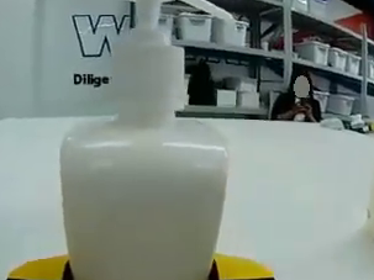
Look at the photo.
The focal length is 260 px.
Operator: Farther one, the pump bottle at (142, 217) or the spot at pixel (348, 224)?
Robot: The spot at pixel (348, 224).
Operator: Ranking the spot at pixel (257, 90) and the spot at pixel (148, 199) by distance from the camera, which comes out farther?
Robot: The spot at pixel (257, 90).
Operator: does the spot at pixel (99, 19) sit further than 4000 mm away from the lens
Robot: No.
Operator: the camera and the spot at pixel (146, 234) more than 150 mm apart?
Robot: No.
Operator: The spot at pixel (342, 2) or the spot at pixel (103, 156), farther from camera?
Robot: The spot at pixel (342, 2).
